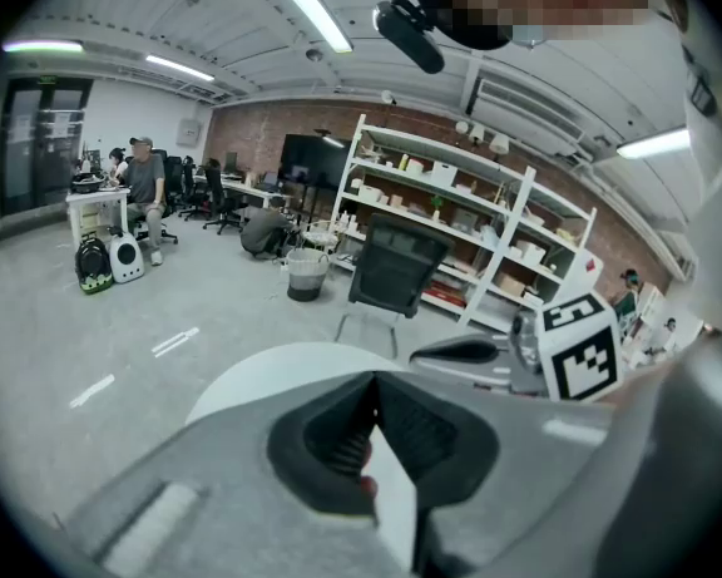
How far are the bin at (x=303, y=275) and the office chair at (x=391, y=275) from each other?
(a) 121 cm
(b) 78 cm
b
Tell me the distance between the spot at (x=418, y=207) and the spot at (x=498, y=144).
(a) 447 cm
(b) 223 cm
(c) 111 cm
(d) 896 cm
c
distance from the spot at (x=349, y=186) to the spot at (x=360, y=210)?
(a) 38 cm
(b) 83 cm
a
distance the spot at (x=273, y=177) and the spot at (x=512, y=379)
(a) 574 cm
(b) 1016 cm
(c) 325 cm
(d) 1797 cm
c
The spot at (x=349, y=186) or the bin at (x=303, y=275), farther from camera?
(a) the bin at (x=303, y=275)
(b) the spot at (x=349, y=186)
b
What is the depth separation between the spot at (x=418, y=207) and the spot at (x=273, y=177), the farther of the two?
(a) 15 cm
(b) 42 cm
(c) 30 cm
(d) 21 cm
b
Is the spot at (x=512, y=379) farther from the camera than the office chair at (x=391, y=275), or is it the other way around?
(a) the office chair at (x=391, y=275)
(b) the spot at (x=512, y=379)
a
In this picture, how far from the camera is the spot at (x=360, y=210)?
(a) 1113 cm
(b) 517 cm
(c) 240 cm
(d) 111 cm
c
